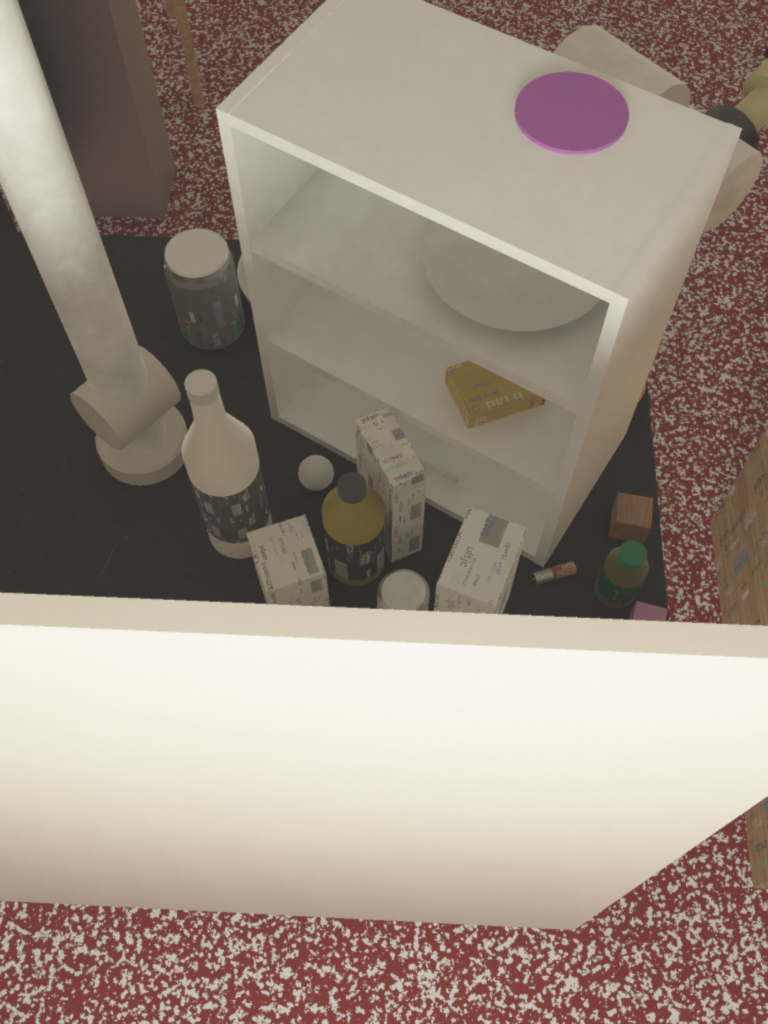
From where this photo was taken, how far away is the spot at (734,45) (inches)?
111.0 inches.
Report the point-to-point distance between the jar at (204,288) and the coaster at (571,113). [inches]
20.9 inches.
How far apart are the bottle at (223,469) and the spot at (693,519) in real space, point to point (inches)?
53.4 inches.
Is the camera more than 50 inches away from the bottle at (223,469)?
No.
Which of the two, the coaster at (571,113) or the jar at (204,288), is further from the camera?
The jar.
Using depth, how far is the spot at (329,508) from the spot at (5,277) (inches)?
25.6 inches.
Depth-wise, which is further back, the spot at (85,272) or the spot at (5,277)?
The spot at (5,277).
Can you estimate how far the spot at (734,45) is from the spot at (85,272) (inches)?
97.7 inches.
